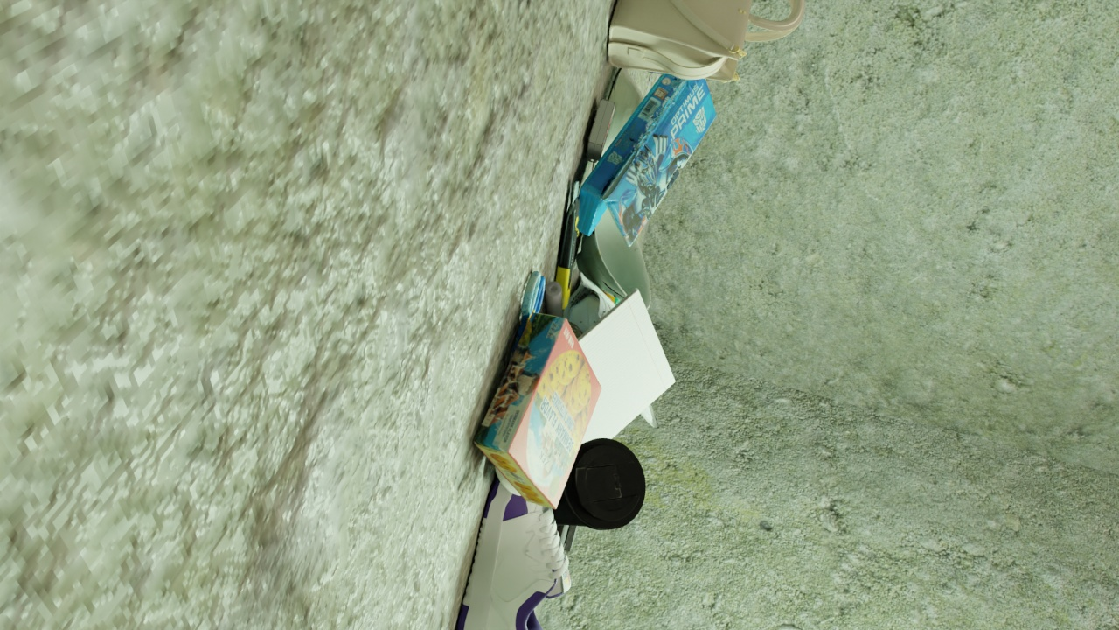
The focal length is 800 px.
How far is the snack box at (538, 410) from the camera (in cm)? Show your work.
Opposite edges: (572, 328), (511, 486)
Actual size across the view ≈ 16.6 cm
Size in the image = √((572 − 511)² + (486 − 328)²) = 169 px
Distance = focal length × actual size / size in the image = 800 × 16.6 / 169 = 78.6 cm
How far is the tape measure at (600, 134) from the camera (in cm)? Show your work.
Opposite edges: (609, 100), (591, 160)
Actual size across the view ≈ 7.2 cm
Size in the image = √((609 − 591)² + (160 − 100)²) = 63 px
Distance = focal length × actual size / size in the image = 800 × 7.2 / 63 = 91.4 cm
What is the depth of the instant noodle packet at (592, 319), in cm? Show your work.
Opposite edges: (568, 305), (657, 426)
Actual size across the view ≈ 20.7 cm
Size in the image = √((657 − 568)² + (426 − 305)²) = 150 px
Distance = focal length × actual size / size in the image = 800 × 20.7 / 150 = 110.4 cm
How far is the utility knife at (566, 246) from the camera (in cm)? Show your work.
Opposite edges: (575, 180), (561, 314)
Actual size across the view ≈ 15.6 cm
Size in the image = √((575 − 561)² + (314 − 180)²) = 135 px
Distance = focal length × actual size / size in the image = 800 × 15.6 / 135 = 92.4 cm
